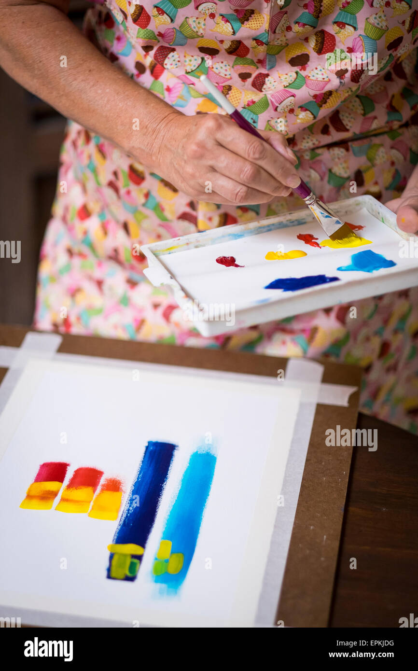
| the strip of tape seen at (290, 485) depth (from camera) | 0.713 m. |
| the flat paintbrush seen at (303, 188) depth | 0.749 m. |
